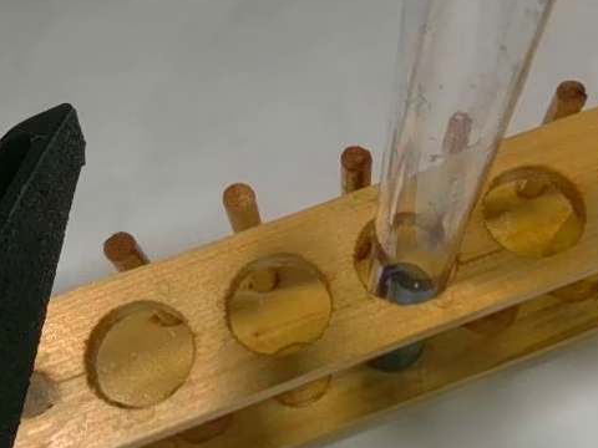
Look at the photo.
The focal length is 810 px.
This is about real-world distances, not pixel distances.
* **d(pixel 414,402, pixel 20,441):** 11.6 cm
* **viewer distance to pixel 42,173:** 10.6 cm
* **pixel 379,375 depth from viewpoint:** 23.5 cm
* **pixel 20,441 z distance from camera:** 16.2 cm
